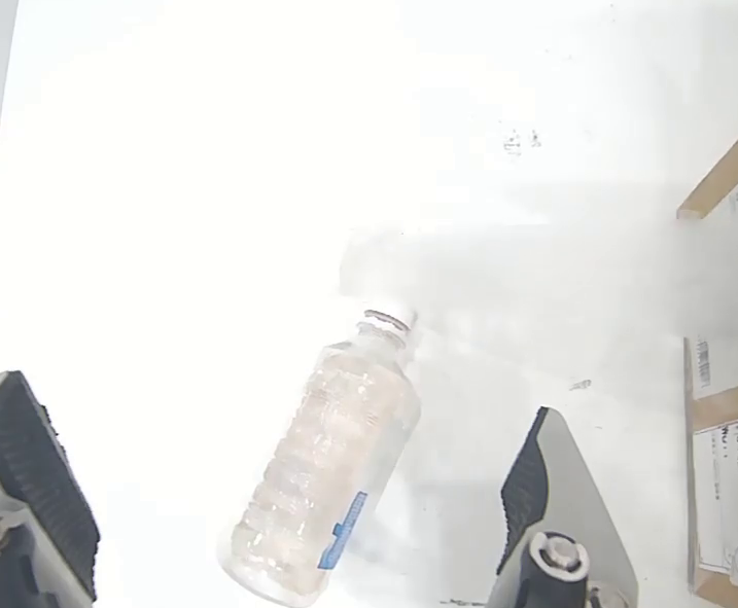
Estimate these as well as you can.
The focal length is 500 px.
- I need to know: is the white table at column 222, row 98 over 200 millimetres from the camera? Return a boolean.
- true
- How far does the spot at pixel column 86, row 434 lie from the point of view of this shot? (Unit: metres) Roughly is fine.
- 0.31 metres
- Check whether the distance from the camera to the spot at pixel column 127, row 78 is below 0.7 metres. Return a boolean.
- true
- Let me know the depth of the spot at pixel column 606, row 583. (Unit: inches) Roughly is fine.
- 3 inches
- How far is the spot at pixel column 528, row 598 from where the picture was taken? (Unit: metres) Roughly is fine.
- 0.08 metres
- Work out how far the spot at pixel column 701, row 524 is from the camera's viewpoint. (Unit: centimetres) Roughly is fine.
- 28 centimetres
